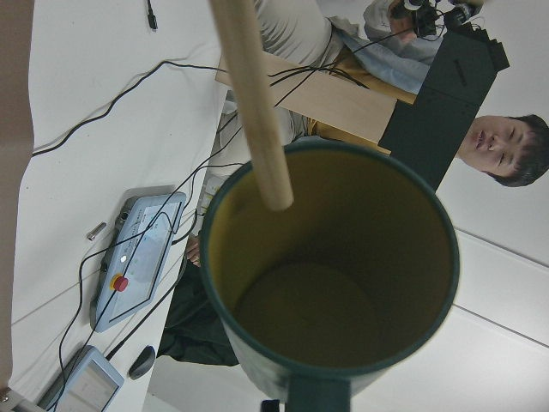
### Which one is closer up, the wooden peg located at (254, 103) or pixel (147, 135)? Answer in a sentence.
Pretty sure it's the wooden peg located at (254, 103).

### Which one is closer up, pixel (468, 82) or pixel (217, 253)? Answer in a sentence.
Pretty sure it's pixel (217, 253).

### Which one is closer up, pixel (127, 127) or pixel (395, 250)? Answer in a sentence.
Pretty sure it's pixel (395, 250).

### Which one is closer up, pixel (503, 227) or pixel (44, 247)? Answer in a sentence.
Pretty sure it's pixel (44, 247).

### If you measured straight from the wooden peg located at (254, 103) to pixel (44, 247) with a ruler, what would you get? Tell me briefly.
roughly 612 mm

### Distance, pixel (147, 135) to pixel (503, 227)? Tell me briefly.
Roughly 1954 mm.

